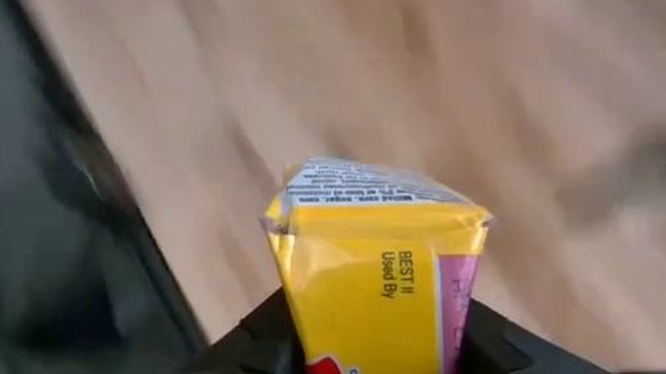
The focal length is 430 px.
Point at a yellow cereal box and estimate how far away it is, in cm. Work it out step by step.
Position in the image: (377, 233)
Opposite edges: (287, 296), (462, 327)
Size in the image = sqrt((462 - 287)^2 + (327 - 296)^2) = 178 px
Actual size ≈ 2.9 cm
Depth = focal length * actual size / size in the image = 430 * 2.9 / 178 = 7.0 cm
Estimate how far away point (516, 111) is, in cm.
30.6
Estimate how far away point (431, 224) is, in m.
0.070
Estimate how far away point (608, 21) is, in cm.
31.5
